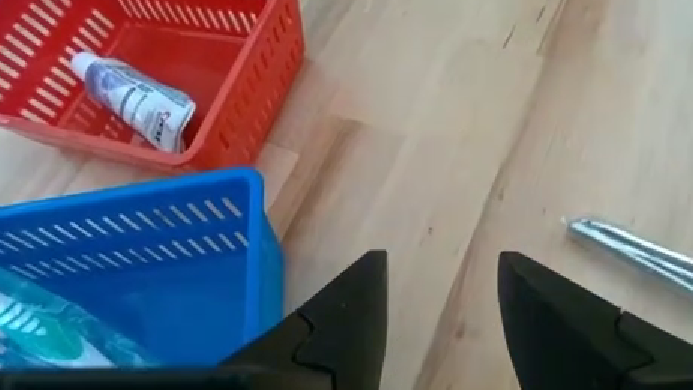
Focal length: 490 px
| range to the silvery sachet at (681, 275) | 16 cm. |
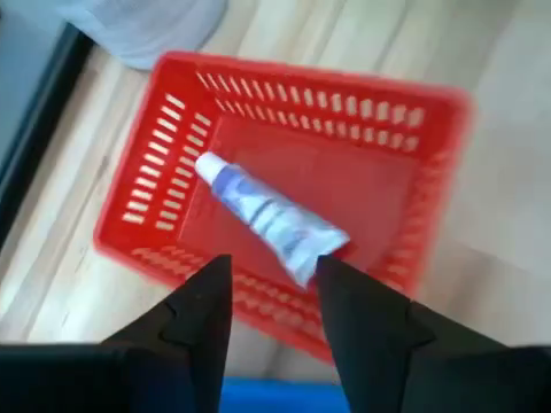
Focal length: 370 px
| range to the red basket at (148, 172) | 20 cm. |
